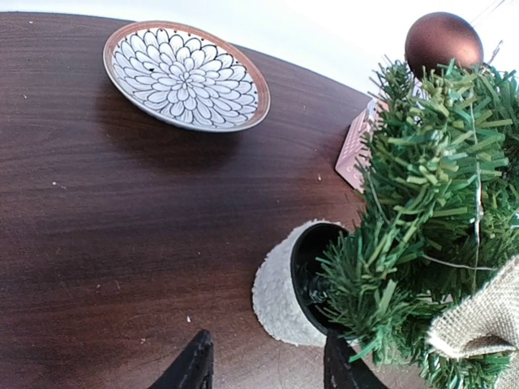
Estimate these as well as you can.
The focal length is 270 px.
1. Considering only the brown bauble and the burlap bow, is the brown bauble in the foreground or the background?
The background
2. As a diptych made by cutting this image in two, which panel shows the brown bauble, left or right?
Right
